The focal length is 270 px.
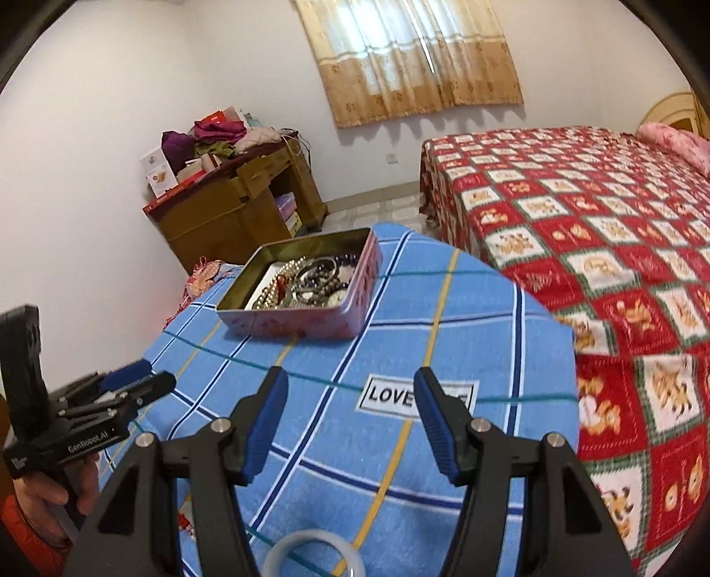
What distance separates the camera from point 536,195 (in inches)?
15.30

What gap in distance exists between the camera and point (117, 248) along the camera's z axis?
3.168 ft

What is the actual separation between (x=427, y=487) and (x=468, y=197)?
522 mm

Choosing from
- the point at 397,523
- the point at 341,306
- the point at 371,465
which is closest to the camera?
the point at 397,523

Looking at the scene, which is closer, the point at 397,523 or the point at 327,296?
the point at 397,523

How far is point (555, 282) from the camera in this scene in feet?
0.792

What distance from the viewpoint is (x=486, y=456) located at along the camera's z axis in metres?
0.062

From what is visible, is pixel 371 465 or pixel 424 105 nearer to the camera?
pixel 371 465

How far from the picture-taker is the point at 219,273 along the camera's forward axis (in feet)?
4.165

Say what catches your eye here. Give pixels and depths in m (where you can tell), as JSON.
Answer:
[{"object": "pale translucent ring", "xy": [317, 555]}, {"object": "tan patterned curtain", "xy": [417, 62]}, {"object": "brown wooden cabinet", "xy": [235, 213], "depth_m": 1.156}, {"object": "red-and-white patchwork cover", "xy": [599, 231]}]

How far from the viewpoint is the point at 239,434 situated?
0.070 m

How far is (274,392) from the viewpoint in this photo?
0.096 m

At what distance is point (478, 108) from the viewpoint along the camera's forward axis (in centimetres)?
153.3

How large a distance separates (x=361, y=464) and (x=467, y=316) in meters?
0.159

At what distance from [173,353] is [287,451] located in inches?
11.15

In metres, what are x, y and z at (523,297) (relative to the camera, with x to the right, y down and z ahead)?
(0.169, -0.006, 0.222)

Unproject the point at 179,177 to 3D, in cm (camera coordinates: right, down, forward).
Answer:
(-89.9, -67.5, 115.2)

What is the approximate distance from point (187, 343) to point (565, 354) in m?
0.476
